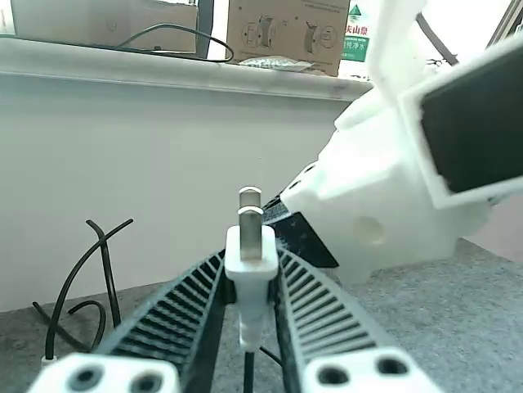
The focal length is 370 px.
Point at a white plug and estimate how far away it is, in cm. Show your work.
Location: (251, 255)
Endpoints: (225, 269), (277, 269)
Apparent size = 277 - 225 = 52 px
Real size: about 1.6 cm
Distance from the camera = focal length * real size / apparent size = 370 * 1.6 / 52 = 11.4 cm
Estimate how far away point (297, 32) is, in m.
0.51
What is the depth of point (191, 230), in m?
0.46
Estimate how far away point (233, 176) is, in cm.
46.9
